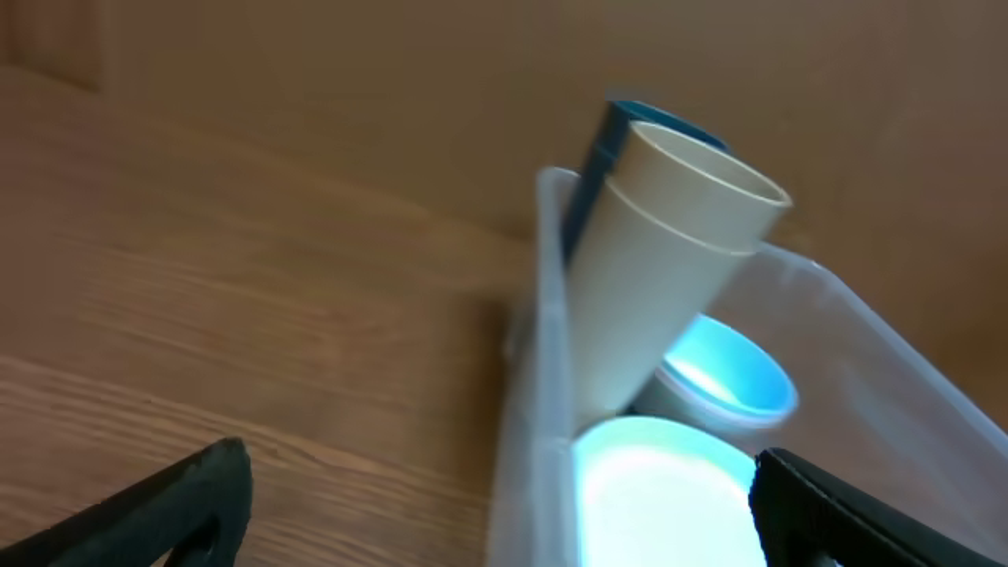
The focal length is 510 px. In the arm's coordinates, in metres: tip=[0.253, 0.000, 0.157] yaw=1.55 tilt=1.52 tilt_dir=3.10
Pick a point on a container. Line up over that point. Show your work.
Container: pixel (884, 426)
Going straight down, the gripper lands: below the picture
Error right in the picture: about 0.311 m
Error up in the picture: about 0.191 m
Picture right, in the arm's axes = (cos(yaw), sin(yaw)) = (cos(1.55), sin(1.55)) = (0.021, 1.000)
Picture up, in the arm's axes = (-sin(yaw), cos(yaw)) = (-1.000, 0.021)
Move = error right * picture right + error up * picture up = 0.311 * (0.021, 1.000) + 0.191 * (-1.000, 0.021) = (-0.184, 0.315) m
Goal = tip + move = (0.253, 0.000) + (-0.184, 0.315) = (0.069, 0.315) m
Distance to move = sqrt((-0.184)^2 + 0.315^2) = 0.365 m
Lined up to begin with (within 0.02 m)? 0.365 >= 0.02, so no
